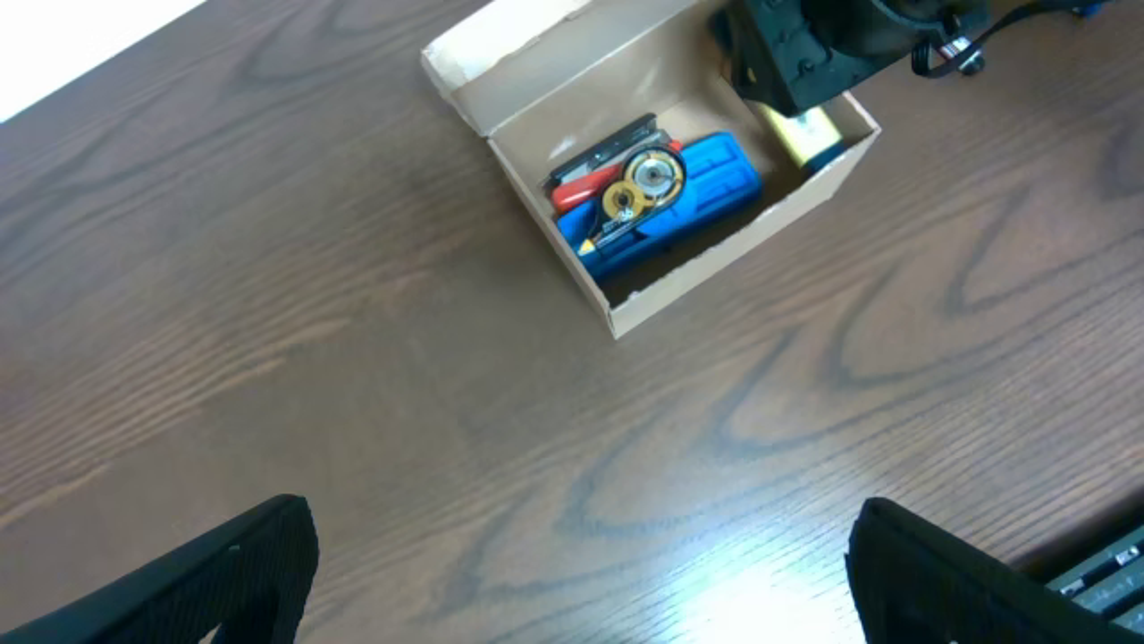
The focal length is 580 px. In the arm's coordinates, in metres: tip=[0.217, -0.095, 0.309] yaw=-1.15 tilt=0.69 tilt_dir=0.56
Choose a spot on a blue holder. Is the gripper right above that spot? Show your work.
Blue holder: pixel (724, 181)
Spot straight below the gripper: (625, 471)
Gap right in the image ≈ 0.073 m
Gap up in the image ≈ 0.201 m
Image right, in the arm's axes = (cos(yaw), sin(yaw)) = (cos(-1.15), sin(-1.15)) = (0.408, -0.913)
Image up, in the arm's axes = (-sin(yaw), cos(yaw)) = (0.913, 0.408)
Move = gap right × image right + gap up × image up = 0.073 × (0.408, -0.913) + 0.201 × (0.913, 0.408) = (0.213, 0.015) m
New position = tip + move = (0.217, -0.095) + (0.213, 0.015) = (0.430, -0.080) m
Distance to move = √(0.213² + 0.015²) = 0.214 m
Lined up (within 0.02 m)? 0.214 ≥ 0.02, so no
